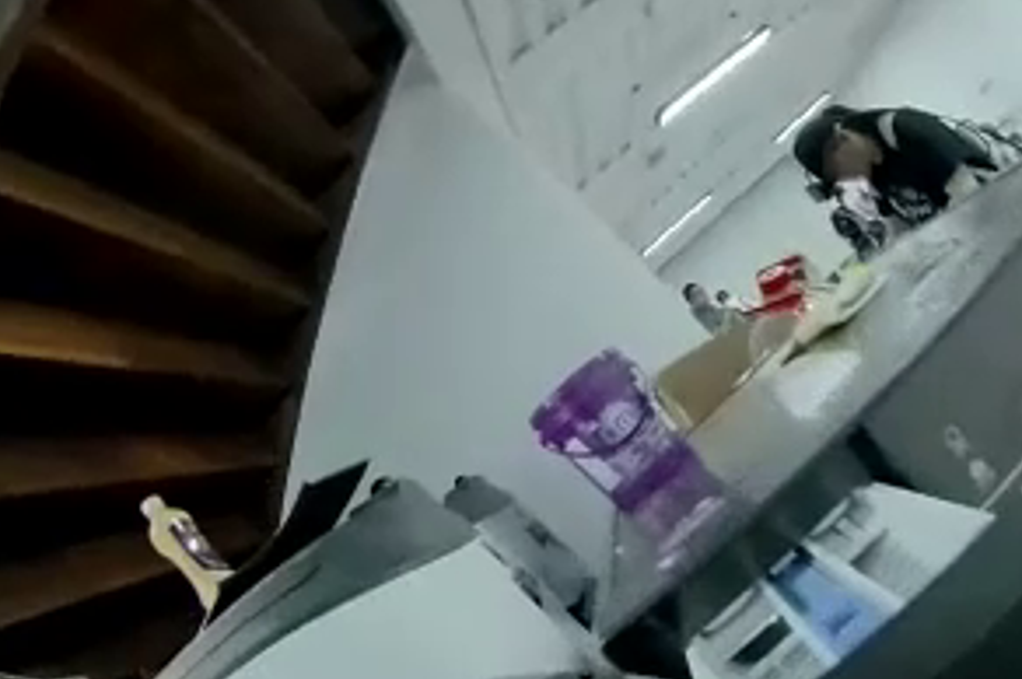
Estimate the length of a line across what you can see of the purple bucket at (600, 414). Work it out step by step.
True size ~ 12.8 cm
Edge pixels: (597, 485), (666, 416)
Apparent size = sqrt((666 - 597)**2 + (485 - 416)**2) = 98 px
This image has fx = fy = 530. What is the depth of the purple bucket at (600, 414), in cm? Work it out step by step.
Depth = focal length * true size / apparent size = 530 * 12.8 / 98 = 69.2 cm
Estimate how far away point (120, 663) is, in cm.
112.2
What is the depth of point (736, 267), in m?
5.25
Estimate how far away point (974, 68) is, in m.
4.05
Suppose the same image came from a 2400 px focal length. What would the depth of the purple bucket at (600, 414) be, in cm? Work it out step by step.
Depth = focal length * true size / apparent size = 2400 * 12.8 / 98 = 313.5 cm
